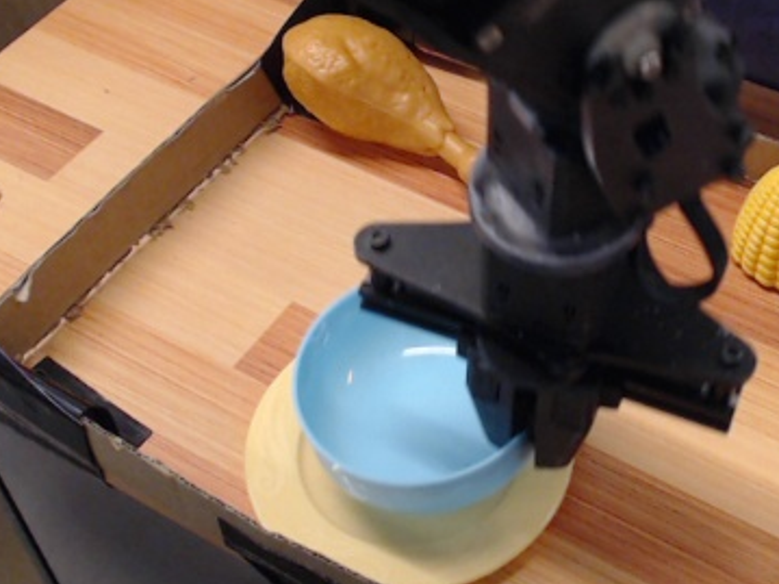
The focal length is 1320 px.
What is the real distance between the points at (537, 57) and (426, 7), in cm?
2.3
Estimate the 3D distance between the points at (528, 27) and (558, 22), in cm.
0.6
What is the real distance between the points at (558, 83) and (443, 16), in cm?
2.6
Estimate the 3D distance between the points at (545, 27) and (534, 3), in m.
0.007
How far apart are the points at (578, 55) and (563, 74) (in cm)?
0.5
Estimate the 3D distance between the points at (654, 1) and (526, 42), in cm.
2.6
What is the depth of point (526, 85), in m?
0.225
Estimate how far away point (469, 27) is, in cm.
20.9
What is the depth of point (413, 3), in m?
0.203
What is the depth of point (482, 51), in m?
0.210
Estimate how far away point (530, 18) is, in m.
0.211
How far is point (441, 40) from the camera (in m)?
0.205
